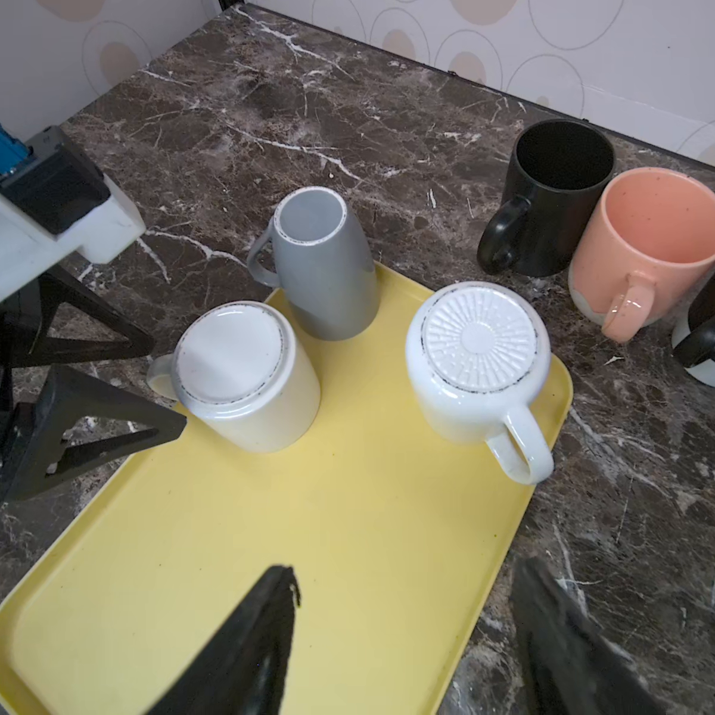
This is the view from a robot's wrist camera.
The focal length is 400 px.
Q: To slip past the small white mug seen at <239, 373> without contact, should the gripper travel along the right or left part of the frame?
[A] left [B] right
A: B
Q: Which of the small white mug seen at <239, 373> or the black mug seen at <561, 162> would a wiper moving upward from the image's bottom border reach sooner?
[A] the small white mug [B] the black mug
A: A
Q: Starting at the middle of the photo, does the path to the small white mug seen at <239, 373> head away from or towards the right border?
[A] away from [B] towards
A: A
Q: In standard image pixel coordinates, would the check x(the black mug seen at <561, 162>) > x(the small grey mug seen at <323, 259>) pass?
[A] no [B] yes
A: B
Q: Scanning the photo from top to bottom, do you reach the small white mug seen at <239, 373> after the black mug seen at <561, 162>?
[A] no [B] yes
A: B
